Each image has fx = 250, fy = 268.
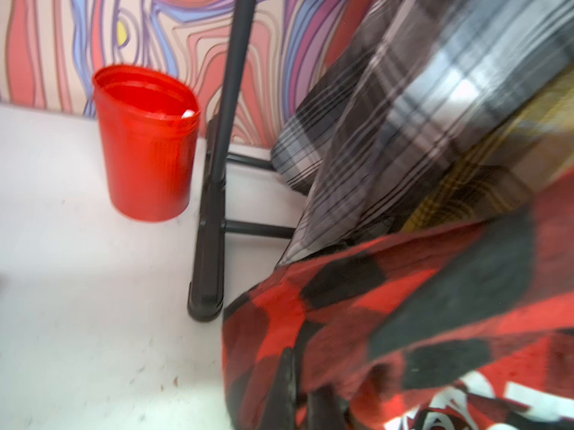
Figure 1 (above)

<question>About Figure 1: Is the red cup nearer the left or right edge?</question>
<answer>left</answer>
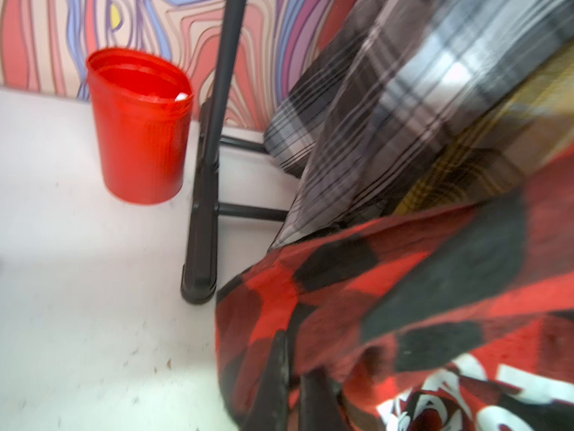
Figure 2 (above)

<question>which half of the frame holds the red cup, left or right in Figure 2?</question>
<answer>left</answer>
